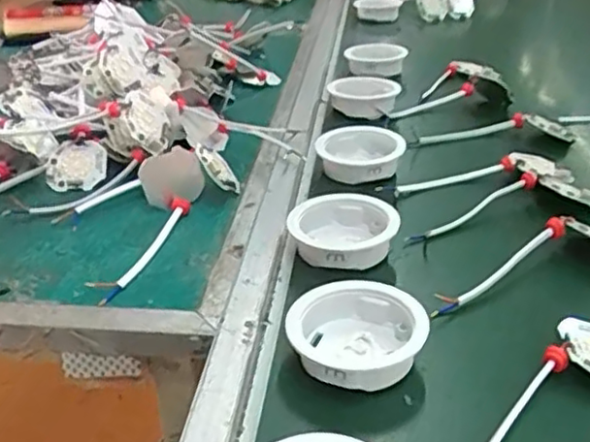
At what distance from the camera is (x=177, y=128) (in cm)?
59.0

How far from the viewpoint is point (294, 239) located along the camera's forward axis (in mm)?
448

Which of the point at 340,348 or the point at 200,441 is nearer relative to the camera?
the point at 200,441

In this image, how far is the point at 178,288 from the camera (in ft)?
1.441

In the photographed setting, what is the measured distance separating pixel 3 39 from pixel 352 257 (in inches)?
27.65

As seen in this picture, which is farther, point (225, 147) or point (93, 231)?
point (225, 147)

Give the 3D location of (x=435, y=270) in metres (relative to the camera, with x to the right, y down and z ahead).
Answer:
(0.090, 0.032, 0.427)

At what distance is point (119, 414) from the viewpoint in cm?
130.9

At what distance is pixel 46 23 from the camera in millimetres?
940

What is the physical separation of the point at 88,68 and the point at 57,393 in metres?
0.919

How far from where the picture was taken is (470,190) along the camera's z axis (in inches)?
21.65

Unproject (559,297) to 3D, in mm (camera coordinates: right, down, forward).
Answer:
(169, 49, 422)

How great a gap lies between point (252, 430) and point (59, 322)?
6.10 inches

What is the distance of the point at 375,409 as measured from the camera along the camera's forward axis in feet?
1.107

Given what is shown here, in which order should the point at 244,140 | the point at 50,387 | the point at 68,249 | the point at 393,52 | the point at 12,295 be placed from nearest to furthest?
the point at 12,295
the point at 68,249
the point at 244,140
the point at 393,52
the point at 50,387

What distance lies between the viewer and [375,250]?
42.1 centimetres

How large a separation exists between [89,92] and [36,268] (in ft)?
0.757

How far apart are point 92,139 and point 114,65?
89mm

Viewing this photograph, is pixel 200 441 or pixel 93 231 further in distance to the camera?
pixel 93 231

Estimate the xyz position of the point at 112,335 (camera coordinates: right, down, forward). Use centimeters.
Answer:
(-11.0, 6.9, 40.2)

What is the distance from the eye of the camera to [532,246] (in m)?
0.452

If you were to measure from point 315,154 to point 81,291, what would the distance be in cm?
21.6

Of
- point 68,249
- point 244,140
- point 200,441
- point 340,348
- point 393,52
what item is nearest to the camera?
point 200,441
